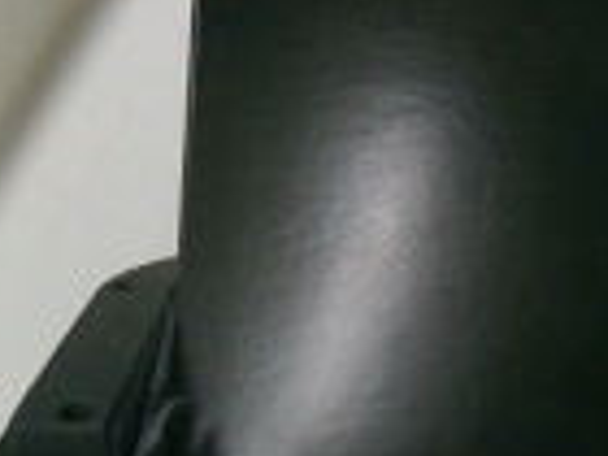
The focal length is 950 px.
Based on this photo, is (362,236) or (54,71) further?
(54,71)

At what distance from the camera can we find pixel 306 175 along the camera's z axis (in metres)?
0.095

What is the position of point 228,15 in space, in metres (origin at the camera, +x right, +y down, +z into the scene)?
(-0.008, -0.023, 0.105)

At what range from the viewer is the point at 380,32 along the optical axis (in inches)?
4.03

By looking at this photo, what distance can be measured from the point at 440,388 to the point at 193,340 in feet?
0.078

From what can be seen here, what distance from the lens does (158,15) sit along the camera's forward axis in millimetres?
212

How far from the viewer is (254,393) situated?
0.285 feet

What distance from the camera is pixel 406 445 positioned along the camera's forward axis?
8.4 cm

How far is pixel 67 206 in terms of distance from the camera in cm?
20.3

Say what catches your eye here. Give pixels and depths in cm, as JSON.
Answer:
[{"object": "black box", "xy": [432, 184], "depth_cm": 9.4}]

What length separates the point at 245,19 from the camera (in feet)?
0.343

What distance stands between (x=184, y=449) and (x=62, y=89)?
140 millimetres

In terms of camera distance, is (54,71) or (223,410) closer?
(223,410)

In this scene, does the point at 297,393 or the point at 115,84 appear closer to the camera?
the point at 297,393

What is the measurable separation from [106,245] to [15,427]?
128 mm

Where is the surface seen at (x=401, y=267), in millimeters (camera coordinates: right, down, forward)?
(9, 4, 90)

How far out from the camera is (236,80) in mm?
100

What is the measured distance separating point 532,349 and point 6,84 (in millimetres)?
148
